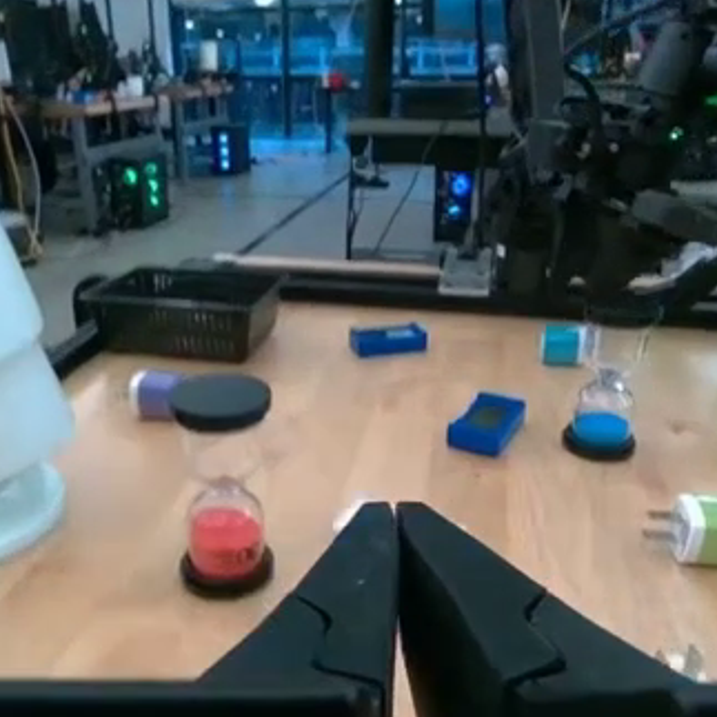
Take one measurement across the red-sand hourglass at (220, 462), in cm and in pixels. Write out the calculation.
Physical size ~ 10.3 cm
Edge pixels: (219, 375), (222, 595)
Apparent size = sqrt((222 - 219)**2 + (595 - 375)**2) = 220 px
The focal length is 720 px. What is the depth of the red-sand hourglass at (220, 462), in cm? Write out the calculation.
Distance = focal length * physical size / apparent size = 720 * 10.3 / 220 = 33.7 cm
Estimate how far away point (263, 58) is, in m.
3.92
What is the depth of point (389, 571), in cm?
8.0
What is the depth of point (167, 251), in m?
3.45
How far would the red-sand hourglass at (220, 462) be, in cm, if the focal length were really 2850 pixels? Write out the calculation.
Distance = focal length * physical size / apparent size = 2850 * 10.3 / 220 = 133.4 cm
